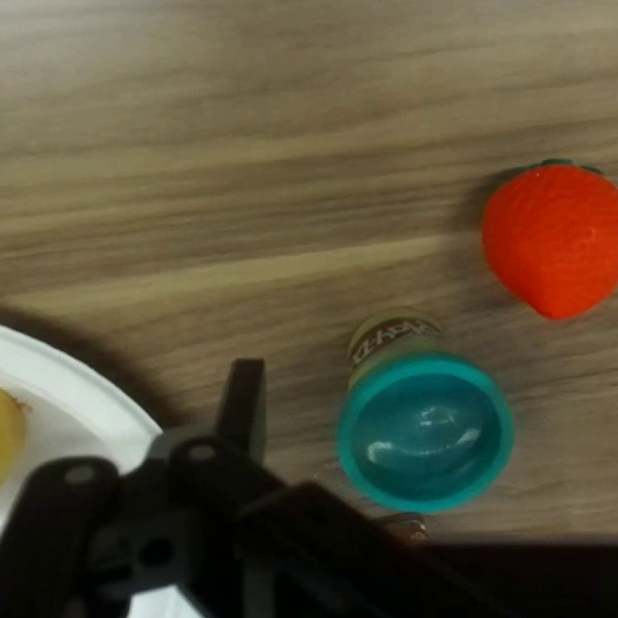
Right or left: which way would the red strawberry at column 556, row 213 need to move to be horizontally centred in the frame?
left
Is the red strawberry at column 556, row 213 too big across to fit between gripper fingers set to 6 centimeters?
no
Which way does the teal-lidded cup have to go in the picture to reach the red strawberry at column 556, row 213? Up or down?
up
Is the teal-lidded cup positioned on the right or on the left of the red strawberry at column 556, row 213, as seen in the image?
left
